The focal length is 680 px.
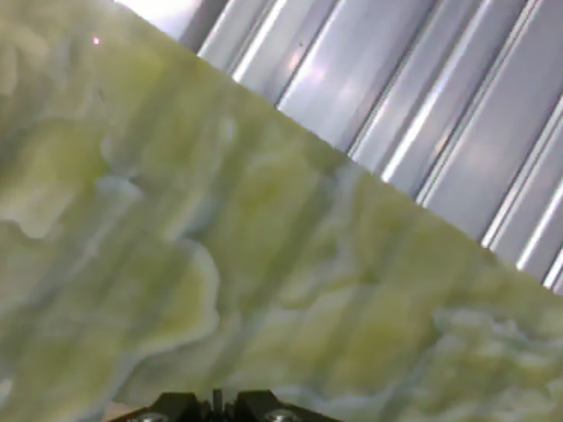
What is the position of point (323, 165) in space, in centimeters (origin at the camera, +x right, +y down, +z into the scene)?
(1.8, -1.9, 29.3)

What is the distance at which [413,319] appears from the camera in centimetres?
31.1

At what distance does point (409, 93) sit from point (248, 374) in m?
0.140

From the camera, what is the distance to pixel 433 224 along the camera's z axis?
311mm

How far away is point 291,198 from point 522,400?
15.0cm

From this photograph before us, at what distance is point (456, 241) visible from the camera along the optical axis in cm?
31.5

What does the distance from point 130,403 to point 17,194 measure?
9.5 centimetres

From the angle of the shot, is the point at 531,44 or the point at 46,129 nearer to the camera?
the point at 46,129

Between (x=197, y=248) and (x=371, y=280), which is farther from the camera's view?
(x=371, y=280)

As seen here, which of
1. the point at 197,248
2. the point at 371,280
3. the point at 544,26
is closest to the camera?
the point at 197,248

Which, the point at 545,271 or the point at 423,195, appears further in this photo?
the point at 545,271

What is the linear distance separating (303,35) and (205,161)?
0.067 metres

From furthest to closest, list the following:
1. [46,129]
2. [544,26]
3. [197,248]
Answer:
[544,26]
[197,248]
[46,129]

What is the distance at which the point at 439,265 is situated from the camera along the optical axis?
31.3cm

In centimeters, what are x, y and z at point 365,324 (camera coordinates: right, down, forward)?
(3.7, 5.0, 30.4)

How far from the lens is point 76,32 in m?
0.258

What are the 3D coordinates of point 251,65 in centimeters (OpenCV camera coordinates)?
(-1.2, -6.0, 28.2)

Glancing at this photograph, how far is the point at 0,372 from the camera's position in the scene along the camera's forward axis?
25.7cm

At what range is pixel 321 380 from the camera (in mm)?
299

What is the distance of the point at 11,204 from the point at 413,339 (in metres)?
0.182

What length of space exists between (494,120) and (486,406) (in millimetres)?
132

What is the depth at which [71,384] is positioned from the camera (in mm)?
266

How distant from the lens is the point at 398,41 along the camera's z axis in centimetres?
30.1
